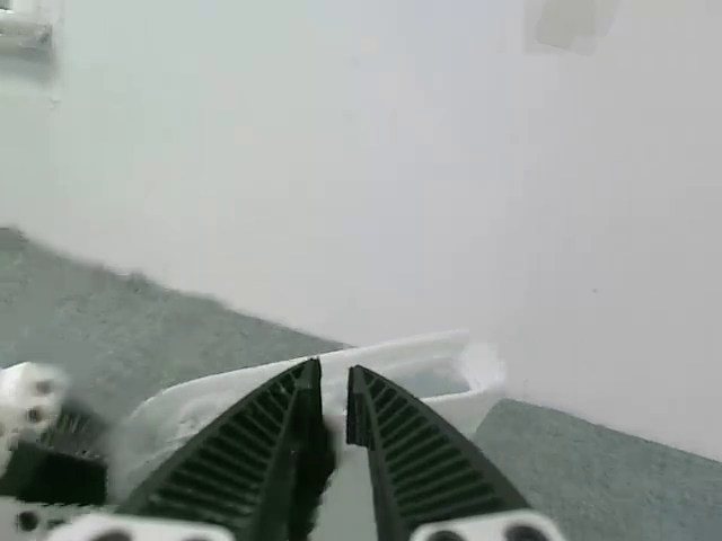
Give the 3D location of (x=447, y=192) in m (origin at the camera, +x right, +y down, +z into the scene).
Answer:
(0.076, -0.078, 0.504)

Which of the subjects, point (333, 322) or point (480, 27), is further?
point (333, 322)

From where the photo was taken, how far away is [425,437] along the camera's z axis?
10.0cm

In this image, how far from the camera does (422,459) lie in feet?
0.31

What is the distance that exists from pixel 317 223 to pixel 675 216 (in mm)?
344

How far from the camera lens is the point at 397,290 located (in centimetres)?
55.4

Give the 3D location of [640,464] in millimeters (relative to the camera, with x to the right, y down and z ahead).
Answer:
(247, 178, 468)

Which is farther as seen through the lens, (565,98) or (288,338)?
(288,338)

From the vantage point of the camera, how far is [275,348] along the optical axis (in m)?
0.54

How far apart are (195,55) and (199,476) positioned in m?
0.55

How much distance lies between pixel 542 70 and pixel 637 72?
77 millimetres

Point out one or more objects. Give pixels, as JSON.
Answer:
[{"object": "pouch", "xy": [429, 366]}]

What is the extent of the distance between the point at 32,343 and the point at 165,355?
12.9 cm

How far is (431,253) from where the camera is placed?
0.53 metres

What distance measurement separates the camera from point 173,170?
59.0 centimetres

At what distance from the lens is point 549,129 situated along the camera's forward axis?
457 millimetres

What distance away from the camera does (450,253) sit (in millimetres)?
523
